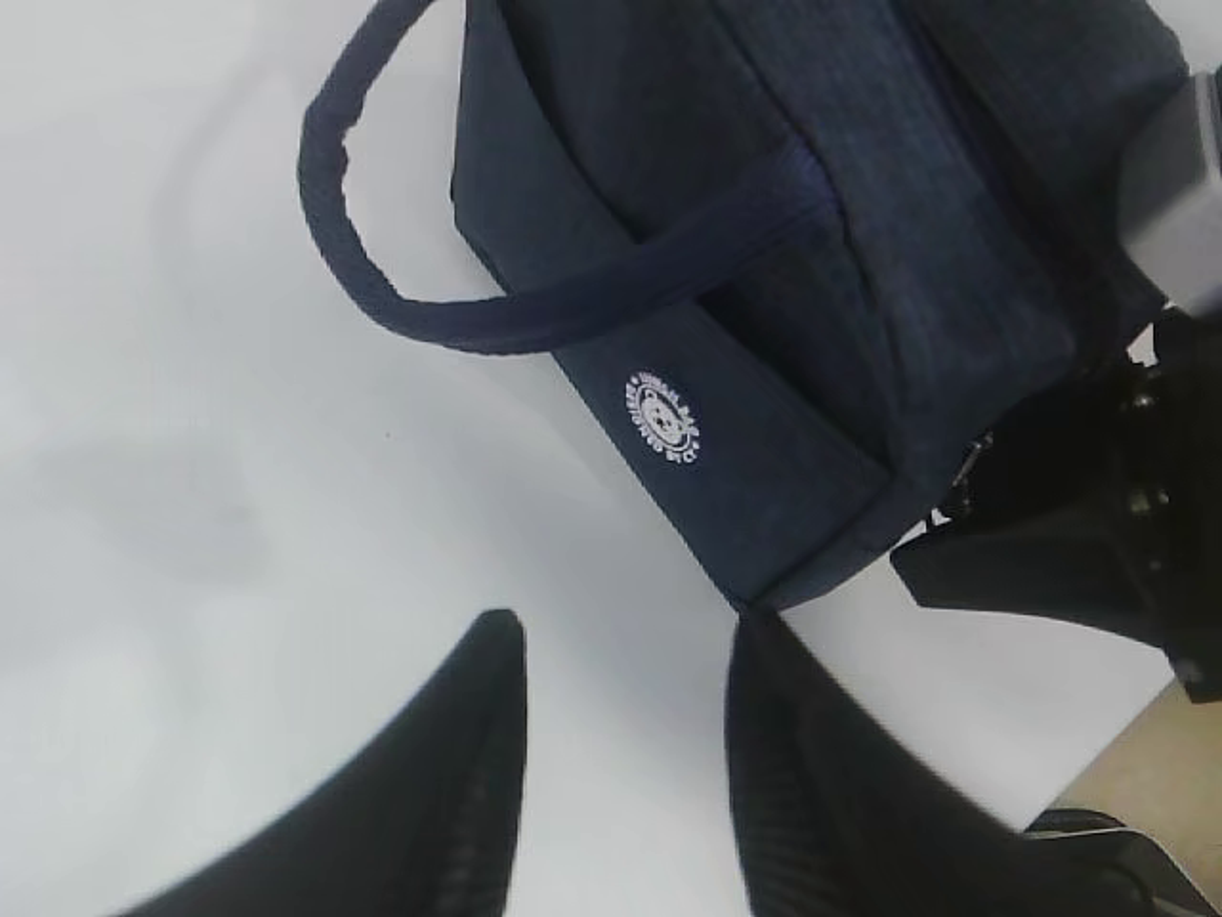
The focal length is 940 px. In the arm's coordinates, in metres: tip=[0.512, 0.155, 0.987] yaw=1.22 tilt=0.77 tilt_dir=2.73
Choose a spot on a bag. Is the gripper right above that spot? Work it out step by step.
Bag: pixel (804, 237)
Where the gripper would land: (589, 777)
Gap right in the image ≈ 0.030 m
Gap up in the image ≈ 0.076 m
Image right, in the arm's axes = (cos(yaw), sin(yaw)) = (cos(1.22), sin(1.22)) = (0.344, 0.939)
Image up, in the arm's axes = (-sin(yaw), cos(yaw)) = (-0.939, 0.344)
Move = gap right · image right + gap up · image up = 0.030 · (0.344, 0.939) + 0.076 · (-0.939, 0.344) = (-0.061, 0.054) m
New position = tip + move = (0.512, 0.155) + (-0.061, 0.054) = (0.451, 0.209) m
Length of the move = √((-0.061)² + 0.054²) = 0.081 m
Lined up (within 0.02 m)? 0.081 ≥ 0.02, so no
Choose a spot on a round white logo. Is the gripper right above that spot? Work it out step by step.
Round white logo: pixel (659, 411)
Where the gripper would land: (589, 777)
Gap right in the image ≈ 0.015 m
Gap up in the image ≈ 0.087 m
Image right, in the arm's axes = (cos(yaw), sin(yaw)) = (cos(1.22), sin(1.22)) = (0.344, 0.939)
Image up, in the arm's axes = (-sin(yaw), cos(yaw)) = (-0.939, 0.344)
Move = gap right · image right + gap up · image up = 0.015 · (0.344, 0.939) + 0.087 · (-0.939, 0.344) = (-0.077, 0.044) m
New position = tip + move = (0.512, 0.155) + (-0.077, 0.044) = (0.435, 0.199) m
Length of the move = √((-0.077)² + 0.044²) = 0.089 m
Lined up (within 0.02 m)? 0.089 ≥ 0.02, so no
